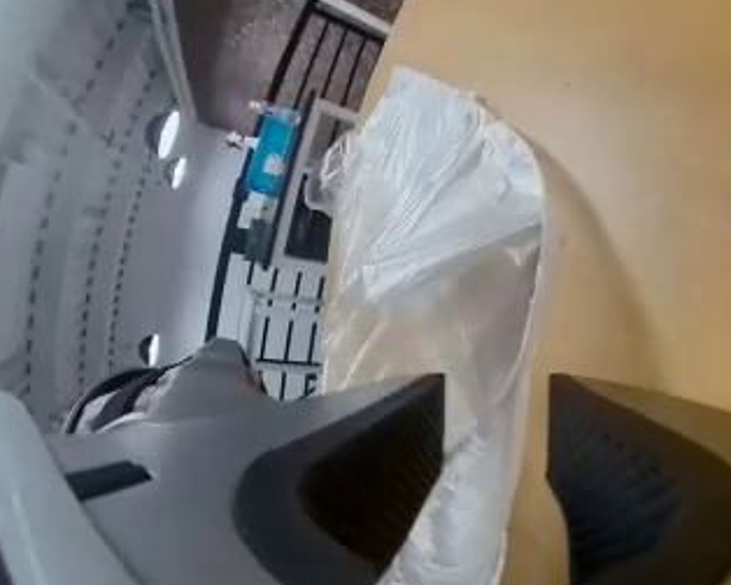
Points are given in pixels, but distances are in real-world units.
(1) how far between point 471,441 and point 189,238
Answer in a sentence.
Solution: The segment joining point 471,441 and point 189,238 has a length of 617.4 centimeters.
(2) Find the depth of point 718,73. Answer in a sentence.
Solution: Point 718,73 is at a depth of 5.8 centimeters.
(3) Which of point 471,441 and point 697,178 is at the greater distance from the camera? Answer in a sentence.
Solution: When point 471,441 and point 697,178 are compared by camera distance, the farther is point 471,441.
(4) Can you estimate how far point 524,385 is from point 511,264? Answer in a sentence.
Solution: The Euclidean distance from point 511,264 to point 524,385 measures 5.4 centimeters.
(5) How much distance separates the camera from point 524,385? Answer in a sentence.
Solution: The range from the camera to point 524,385 is 14.3 centimeters.
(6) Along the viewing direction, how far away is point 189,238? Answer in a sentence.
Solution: The estimated depth of point 189,238 from the camera is 561.4 centimeters.
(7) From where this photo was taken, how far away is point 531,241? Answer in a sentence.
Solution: In this image, the depth of point 531,241 is roughly 12.4 centimeters.
